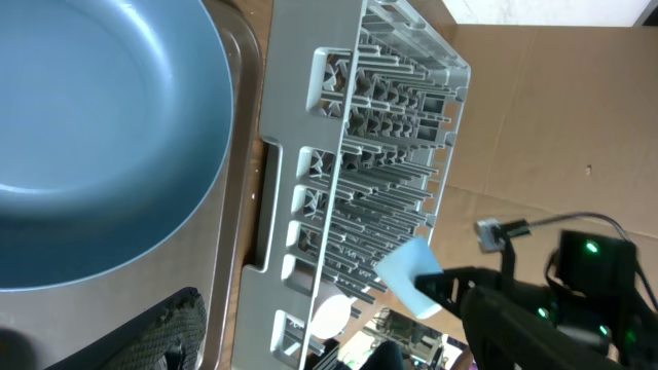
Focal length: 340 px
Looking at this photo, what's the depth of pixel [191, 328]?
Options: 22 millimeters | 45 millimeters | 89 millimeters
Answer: 89 millimeters
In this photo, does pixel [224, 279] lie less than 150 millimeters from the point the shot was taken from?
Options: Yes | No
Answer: No
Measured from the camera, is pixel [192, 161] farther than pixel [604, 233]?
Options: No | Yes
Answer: No
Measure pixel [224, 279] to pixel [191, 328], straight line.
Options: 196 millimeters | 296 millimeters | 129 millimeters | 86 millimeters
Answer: 296 millimeters
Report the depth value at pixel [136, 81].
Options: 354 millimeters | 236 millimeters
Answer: 236 millimeters
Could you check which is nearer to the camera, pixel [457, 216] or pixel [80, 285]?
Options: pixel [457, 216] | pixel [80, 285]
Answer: pixel [80, 285]
